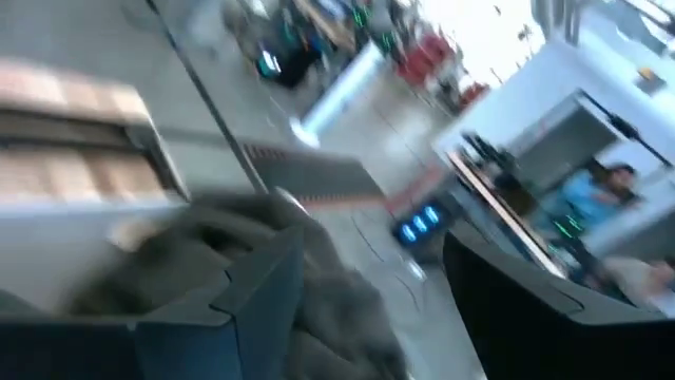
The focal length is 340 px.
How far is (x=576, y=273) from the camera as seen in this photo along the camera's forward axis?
2973mm

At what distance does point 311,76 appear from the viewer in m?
3.465

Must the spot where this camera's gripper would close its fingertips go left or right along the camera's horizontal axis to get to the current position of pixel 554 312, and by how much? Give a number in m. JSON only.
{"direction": "right", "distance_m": 0.028}

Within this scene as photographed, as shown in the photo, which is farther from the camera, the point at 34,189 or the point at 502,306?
the point at 34,189

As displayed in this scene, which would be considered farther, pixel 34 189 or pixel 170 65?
pixel 170 65

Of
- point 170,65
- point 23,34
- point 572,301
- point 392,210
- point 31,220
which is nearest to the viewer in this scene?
point 572,301

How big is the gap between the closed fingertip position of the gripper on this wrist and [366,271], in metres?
2.251

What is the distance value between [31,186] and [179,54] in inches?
94.97

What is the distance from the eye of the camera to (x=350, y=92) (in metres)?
2.962

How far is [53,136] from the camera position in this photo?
19.20 inches

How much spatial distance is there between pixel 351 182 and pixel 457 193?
950 mm

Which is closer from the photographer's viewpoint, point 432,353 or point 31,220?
point 31,220

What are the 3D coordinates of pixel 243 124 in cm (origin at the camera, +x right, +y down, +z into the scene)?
(-66.0, -47.5, 245.3)

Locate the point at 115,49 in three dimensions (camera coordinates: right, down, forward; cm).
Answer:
(-131.4, -84.5, 203.0)

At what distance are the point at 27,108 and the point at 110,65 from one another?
172.9 cm

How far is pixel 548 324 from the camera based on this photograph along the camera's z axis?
0.061 meters

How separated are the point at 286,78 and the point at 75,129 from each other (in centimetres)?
296.8

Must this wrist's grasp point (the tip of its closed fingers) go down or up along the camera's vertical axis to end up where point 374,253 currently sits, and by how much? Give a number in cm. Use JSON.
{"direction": "down", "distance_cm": 44.4}

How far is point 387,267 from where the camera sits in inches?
98.81

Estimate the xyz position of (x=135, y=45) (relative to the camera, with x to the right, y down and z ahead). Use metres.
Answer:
(-1.286, -0.930, 2.188)

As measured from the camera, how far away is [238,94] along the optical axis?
2694 mm

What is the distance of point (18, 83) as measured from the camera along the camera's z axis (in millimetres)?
510

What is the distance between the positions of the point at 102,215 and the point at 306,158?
7.571 feet

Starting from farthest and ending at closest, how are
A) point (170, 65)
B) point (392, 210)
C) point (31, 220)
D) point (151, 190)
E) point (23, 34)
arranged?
point (392, 210), point (170, 65), point (23, 34), point (151, 190), point (31, 220)

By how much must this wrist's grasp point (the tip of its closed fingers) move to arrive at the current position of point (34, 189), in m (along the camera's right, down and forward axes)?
(-0.389, -0.020, 0.318)

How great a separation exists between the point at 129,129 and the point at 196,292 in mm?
639

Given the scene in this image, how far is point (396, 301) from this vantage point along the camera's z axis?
2297 millimetres
